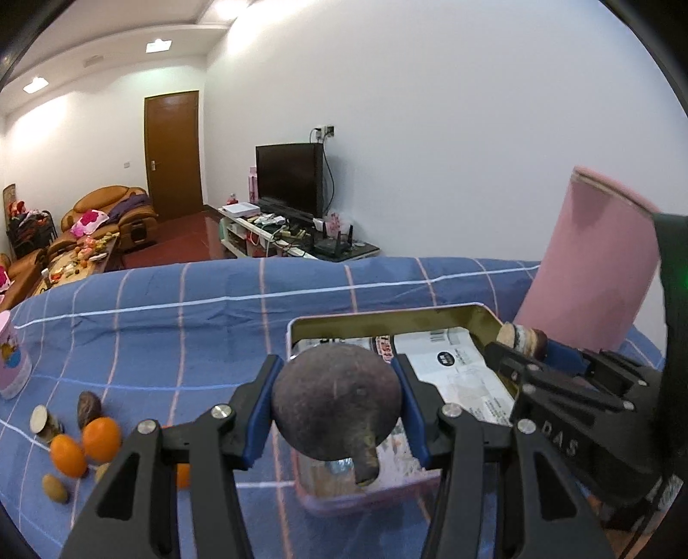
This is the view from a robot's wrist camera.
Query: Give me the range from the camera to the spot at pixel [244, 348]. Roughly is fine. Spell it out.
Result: Two hundred thirty-nine millimetres.
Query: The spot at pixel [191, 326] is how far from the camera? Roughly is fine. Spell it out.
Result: Two hundred thirty-four millimetres.
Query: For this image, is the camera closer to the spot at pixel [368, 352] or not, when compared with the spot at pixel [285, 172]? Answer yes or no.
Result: Yes.
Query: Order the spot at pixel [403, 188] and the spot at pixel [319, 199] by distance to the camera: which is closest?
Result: The spot at pixel [403, 188].
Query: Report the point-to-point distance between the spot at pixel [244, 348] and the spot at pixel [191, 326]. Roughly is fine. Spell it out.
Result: Sixty-one millimetres.
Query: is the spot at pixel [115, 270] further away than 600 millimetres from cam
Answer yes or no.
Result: Yes.
